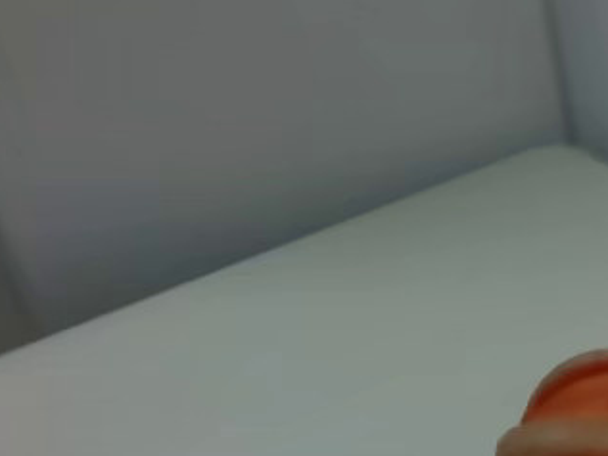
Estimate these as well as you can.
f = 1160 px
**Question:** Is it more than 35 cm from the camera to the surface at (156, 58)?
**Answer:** Yes

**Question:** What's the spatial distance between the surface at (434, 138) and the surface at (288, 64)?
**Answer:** 12.1 cm

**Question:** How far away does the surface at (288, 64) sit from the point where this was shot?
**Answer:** 79.1 cm

